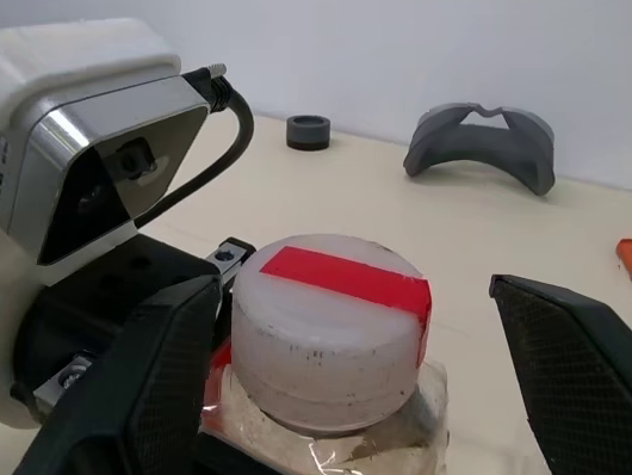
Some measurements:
What's the as-the-crow-flies distance from the surface at x=540, y=384 to the surface at x=121, y=183 in centimeters? Digits only. Answer: 9.8
The white cap at x=329, y=314 vs the surface at x=36, y=392, which is nearer the lens? Answer: white cap at x=329, y=314
Is the surface at x=540, y=384 nearer the camera than the surface at x=608, y=276, or is it the reverse? Answer: surface at x=540, y=384
